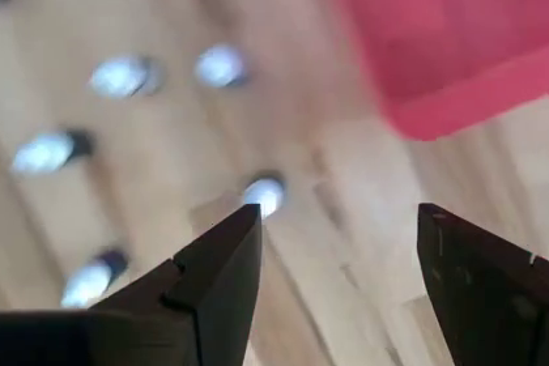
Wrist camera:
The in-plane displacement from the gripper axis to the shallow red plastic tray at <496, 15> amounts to 9.1 cm right and 4.4 cm up.
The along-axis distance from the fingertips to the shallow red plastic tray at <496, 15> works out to 13.6 cm.
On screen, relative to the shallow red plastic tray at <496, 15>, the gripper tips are lower.
